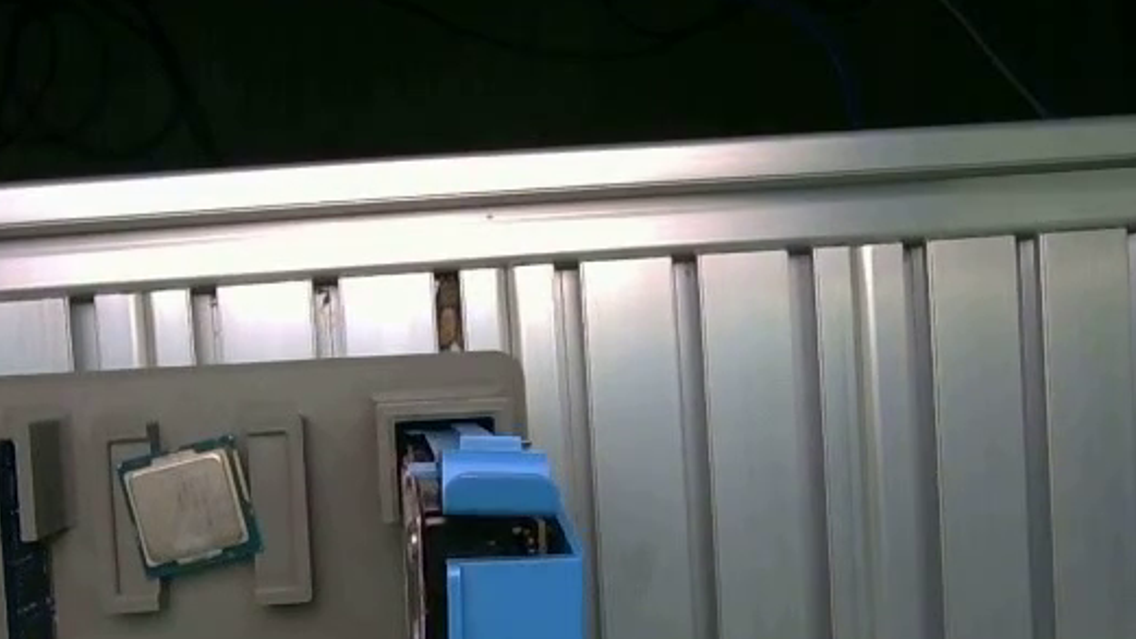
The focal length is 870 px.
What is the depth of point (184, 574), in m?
0.276
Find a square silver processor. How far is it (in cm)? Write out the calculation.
Location: (184, 496)
Edges: (176, 452), (202, 558)
Size in the image = √((202 − 176)² + (558 − 452)²) = 109 px
Actual size ≈ 3.3 cm
Distance = focal length × actual size ÷ size in the image = 870 × 3.3 ÷ 109 = 26.3 cm
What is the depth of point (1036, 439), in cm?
29.5
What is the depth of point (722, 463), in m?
0.291
